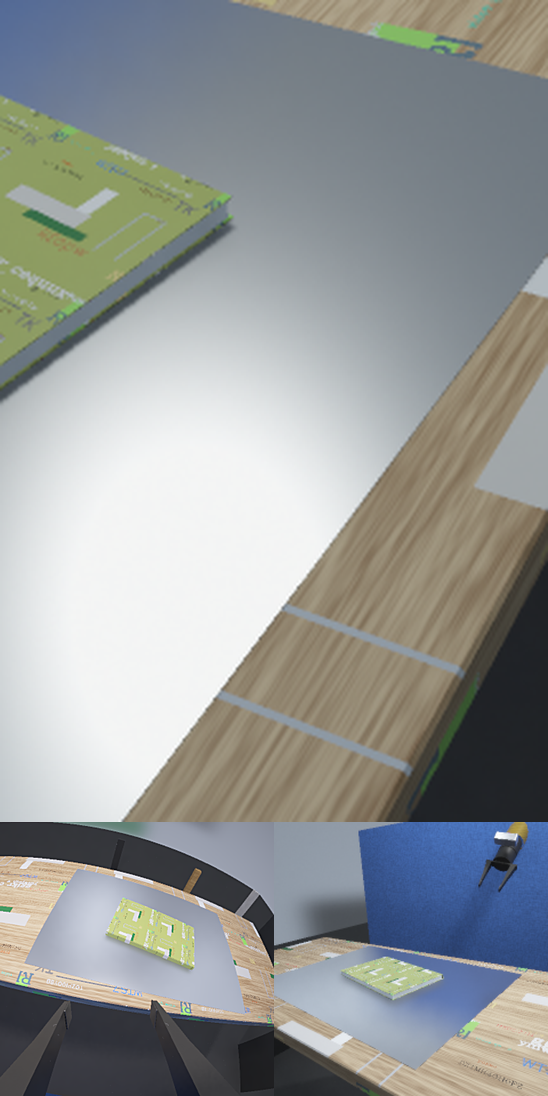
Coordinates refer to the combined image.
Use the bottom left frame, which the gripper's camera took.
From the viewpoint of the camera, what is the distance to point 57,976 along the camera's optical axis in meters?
0.343

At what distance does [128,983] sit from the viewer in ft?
1.277

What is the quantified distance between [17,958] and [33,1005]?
94.6 cm

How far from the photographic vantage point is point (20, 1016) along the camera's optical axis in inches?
40.47

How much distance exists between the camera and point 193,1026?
1439 millimetres

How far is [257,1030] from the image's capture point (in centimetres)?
167.2

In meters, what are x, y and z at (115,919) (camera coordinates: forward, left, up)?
(0.473, 0.053, 0.100)

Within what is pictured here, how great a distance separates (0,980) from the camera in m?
0.297

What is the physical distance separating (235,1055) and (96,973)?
1.659 metres

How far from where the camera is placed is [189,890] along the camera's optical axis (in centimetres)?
167.7

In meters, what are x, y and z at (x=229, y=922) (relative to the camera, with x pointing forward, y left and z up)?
(0.730, -0.395, 0.158)

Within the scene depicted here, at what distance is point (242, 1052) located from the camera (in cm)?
139.1
